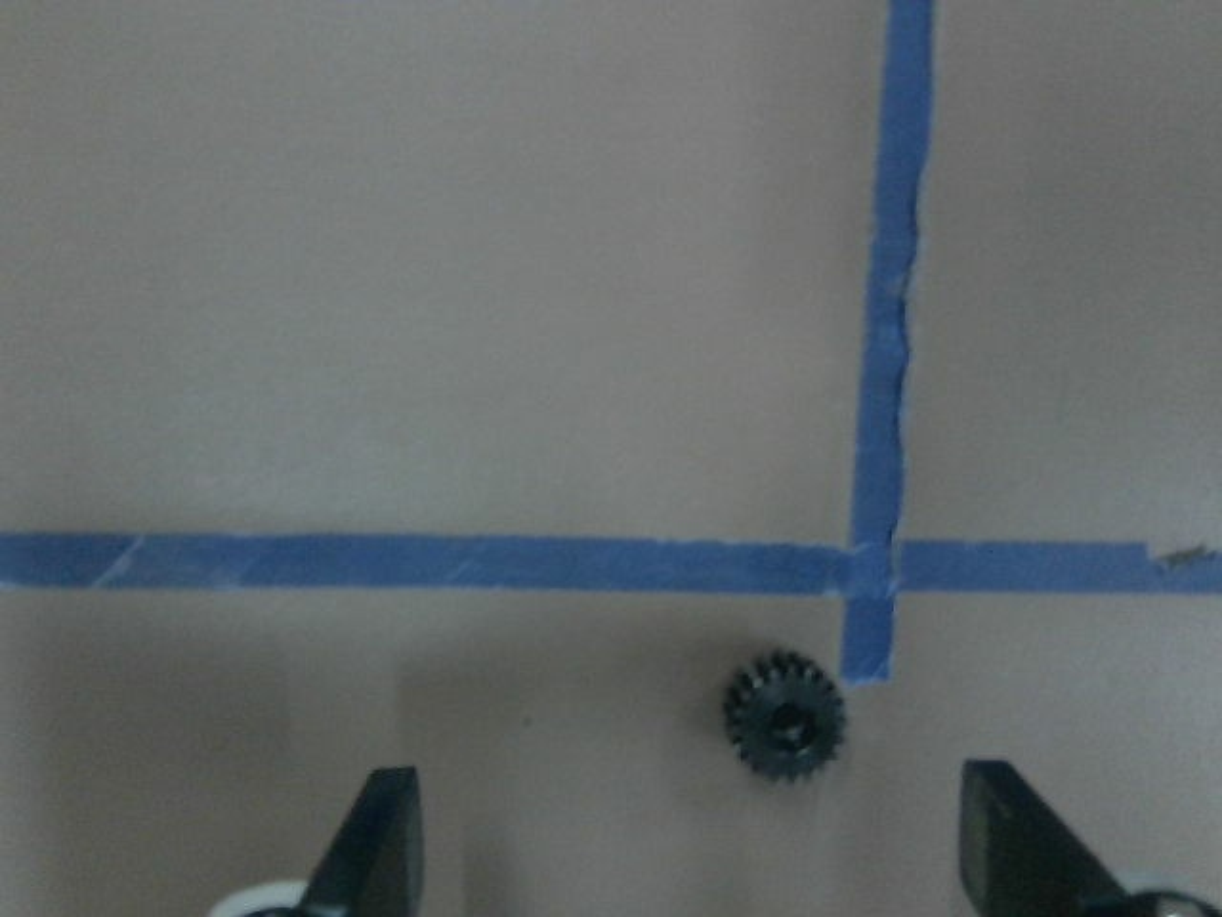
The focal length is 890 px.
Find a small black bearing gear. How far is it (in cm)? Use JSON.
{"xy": [783, 707], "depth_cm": 16.8}
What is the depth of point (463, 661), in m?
0.168
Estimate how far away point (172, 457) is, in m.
0.162
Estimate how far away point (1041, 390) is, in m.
0.170
